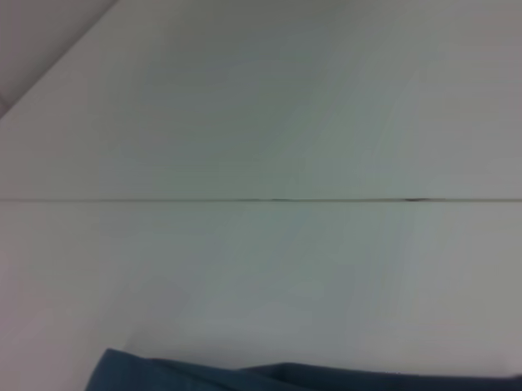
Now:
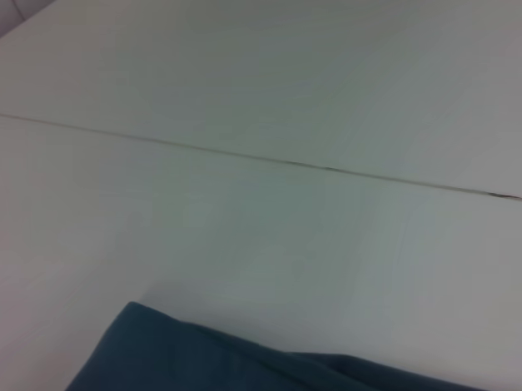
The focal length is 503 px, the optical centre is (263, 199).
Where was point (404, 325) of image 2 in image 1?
[340, 328]
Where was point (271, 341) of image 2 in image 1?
[234, 361]
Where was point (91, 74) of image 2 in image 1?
[72, 148]
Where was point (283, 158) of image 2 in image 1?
[238, 197]
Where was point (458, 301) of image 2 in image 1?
[383, 299]
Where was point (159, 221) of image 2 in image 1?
[137, 273]
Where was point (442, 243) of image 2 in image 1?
[370, 250]
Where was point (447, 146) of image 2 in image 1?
[373, 162]
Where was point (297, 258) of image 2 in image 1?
[253, 285]
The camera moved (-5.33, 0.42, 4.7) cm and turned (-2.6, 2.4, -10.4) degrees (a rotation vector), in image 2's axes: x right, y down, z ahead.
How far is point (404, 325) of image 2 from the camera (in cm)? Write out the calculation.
Match in image 1: (340, 328)
Lens distortion: small
Without the rotation = (340, 328) rotated by (2.6, -2.4, 10.4) degrees = (296, 313)
Shift in x = 296 - 404 = -108 px
Pixels from centre = 296 - 263 = 33 px
Depth = (focal length × move right - pixels from centre × move ahead) / shift = (503 × (-5.33) - 33 × 4.7) / (-108) = (-2680.99 - 155.1) / (-108) = -2836.09 / (-108) = 26.3 cm
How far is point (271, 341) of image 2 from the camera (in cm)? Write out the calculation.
Match in image 1: (234, 361)
Lens distortion: small
Without the rotation = (234, 361) rotated by (2.6, -2.4, 10.4) degrees = (187, 327)
Shift in x = 187 - 271 = -84 px
Pixels from centre = 187 - 263 = -76 px
Depth = (focal length × move right - pixels from centre × move ahead) / shift = (503 × (-5.33) - (-76) × 4.7) / (-84) = (-2680.99 - (-357.2)) / (-84) = -2323.79 / (-84) = 27.7 cm
